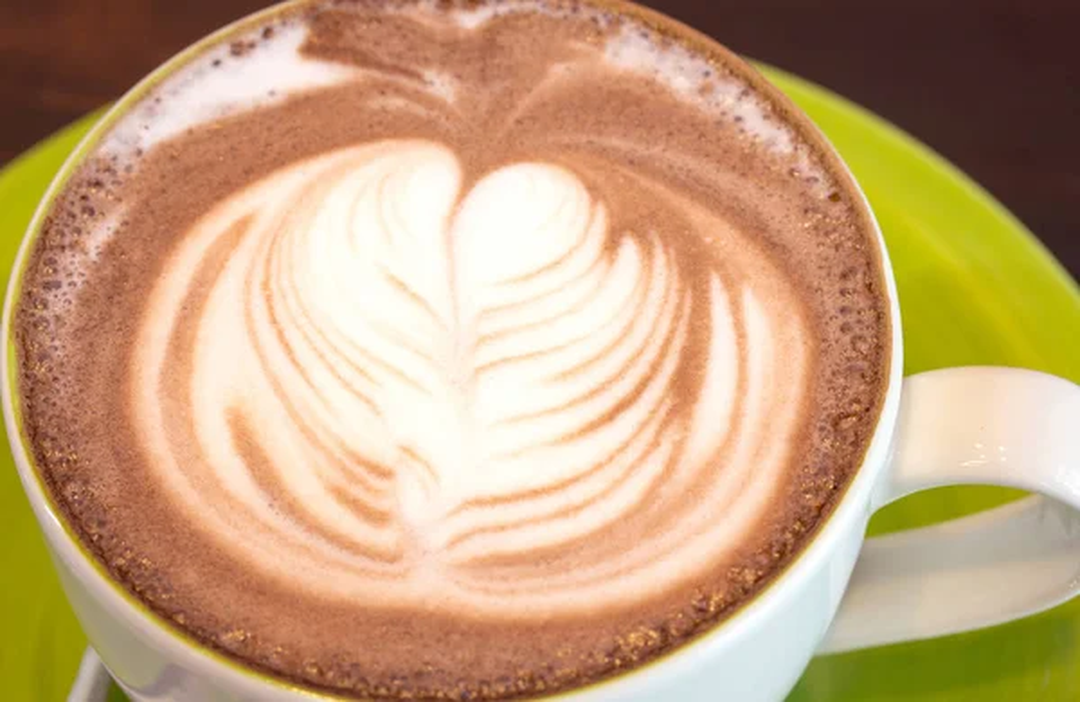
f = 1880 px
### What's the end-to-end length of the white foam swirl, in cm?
7.0 cm.

